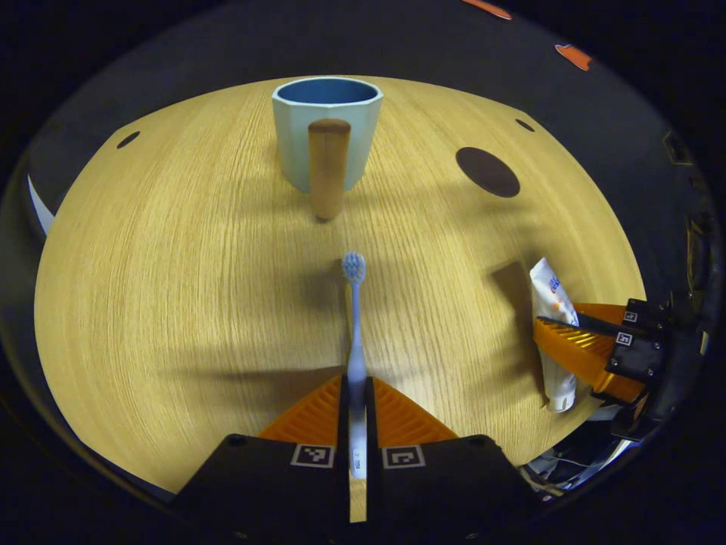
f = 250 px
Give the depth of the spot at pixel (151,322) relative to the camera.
15.2 centimetres.
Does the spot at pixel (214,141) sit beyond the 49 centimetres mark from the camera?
No.
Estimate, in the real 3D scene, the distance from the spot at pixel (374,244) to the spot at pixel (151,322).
22.2 centimetres.
